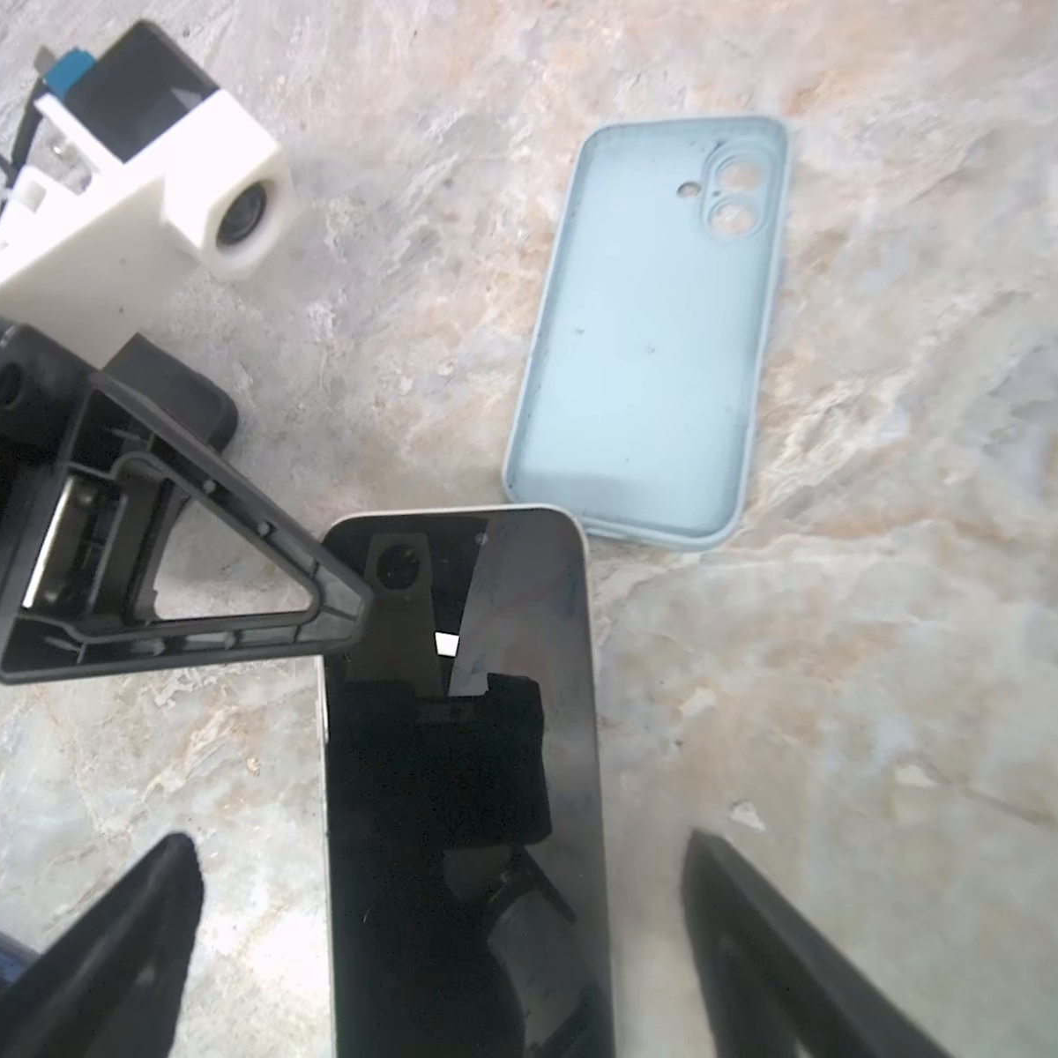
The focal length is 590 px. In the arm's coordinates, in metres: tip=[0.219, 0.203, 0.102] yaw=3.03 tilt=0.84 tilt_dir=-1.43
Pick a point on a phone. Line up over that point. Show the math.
Phone: pixel (465, 733)
Going straight down, the gripper lands at: (506, 821)
Offset right in the picture ≈ -0.009 m
Offset up in the picture ≈ 0.021 m
Picture right, in the arm's axes = (cos(yaw), sin(yaw)) = (cos(3.03), sin(3.03)) = (-0.994, 0.111)
Picture up, in the arm's axes = (-sin(yaw), cos(yaw)) = (-0.111, -0.994)
Move = offset right × picture right + offset up × picture up = -0.009 × (-0.994, 0.111) + 0.021 × (-0.111, -0.994) = (0.007, -0.022) m
New position = tip + move = (0.219, 0.203) + (0.007, -0.022) = (0.226, 0.181) m
Length of the move = √(0.007² + (-0.022)²) = 0.023 m
Lined up before the move (within 0.02 m)? 0.023 ≥ 0.02, so no
